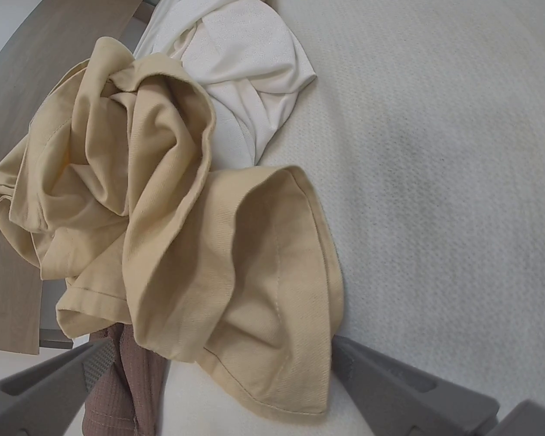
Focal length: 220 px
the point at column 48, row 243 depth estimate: 12 cm.
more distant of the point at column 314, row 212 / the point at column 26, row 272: The point at column 26, row 272.
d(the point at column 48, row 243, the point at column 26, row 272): 53 cm.
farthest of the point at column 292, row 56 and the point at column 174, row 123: The point at column 292, row 56.
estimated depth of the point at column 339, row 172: 9 cm.
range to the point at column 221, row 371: 9 cm.
